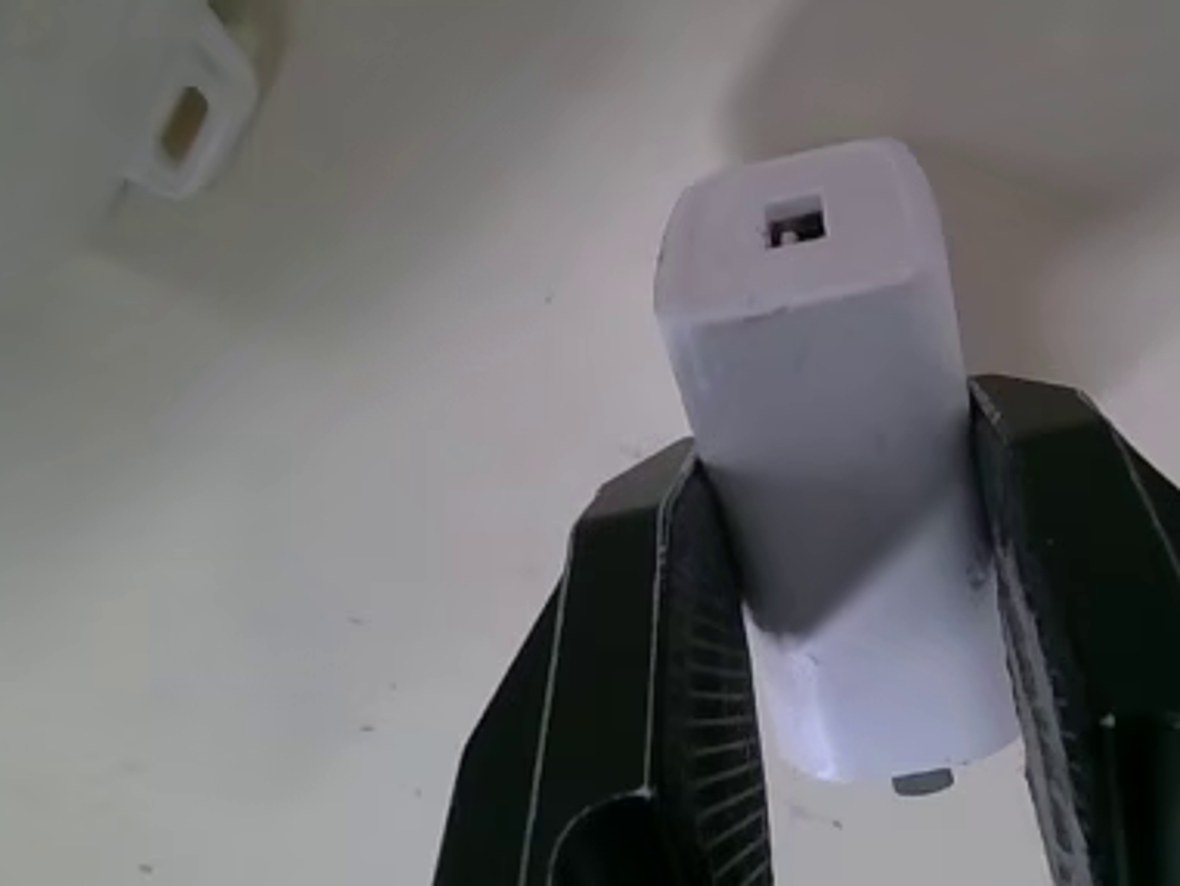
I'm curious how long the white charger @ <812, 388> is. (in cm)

It measures roughly 5 centimetres.

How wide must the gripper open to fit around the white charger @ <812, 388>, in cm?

2 centimetres or so.

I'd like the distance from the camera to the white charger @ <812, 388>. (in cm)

The white charger @ <812, 388> sits about 9 centimetres away.

